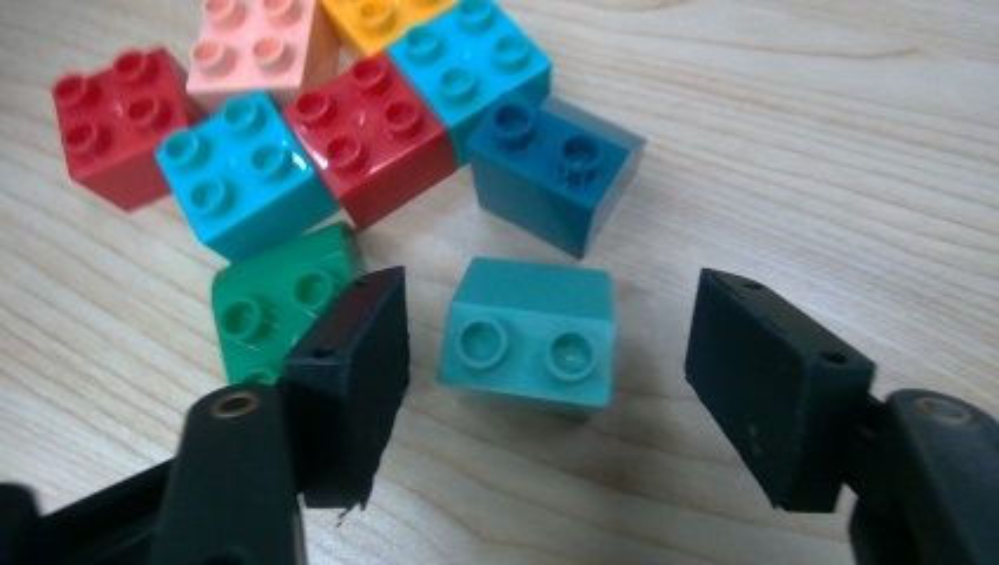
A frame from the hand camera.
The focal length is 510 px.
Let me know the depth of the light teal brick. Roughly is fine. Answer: 10 cm
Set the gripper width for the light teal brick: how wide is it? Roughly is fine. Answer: 3 cm
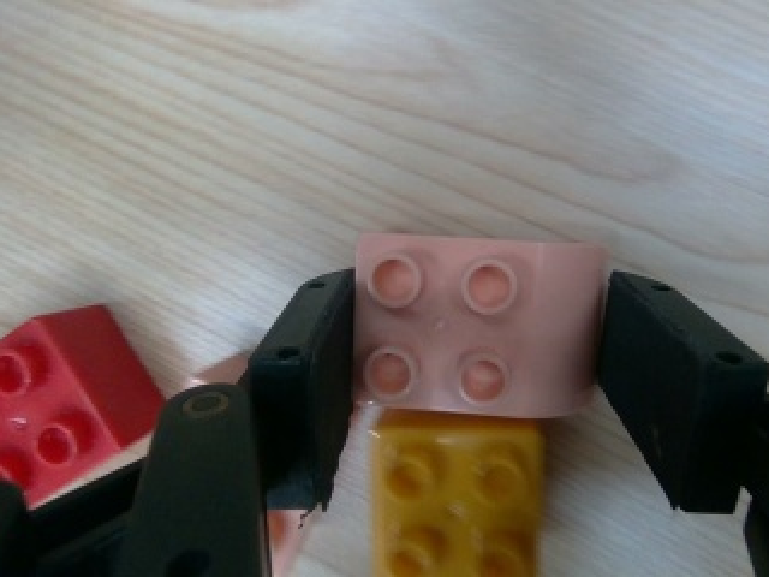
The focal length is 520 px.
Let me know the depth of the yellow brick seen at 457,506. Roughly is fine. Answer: 8 cm
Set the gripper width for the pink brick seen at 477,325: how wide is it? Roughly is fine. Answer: 3 cm
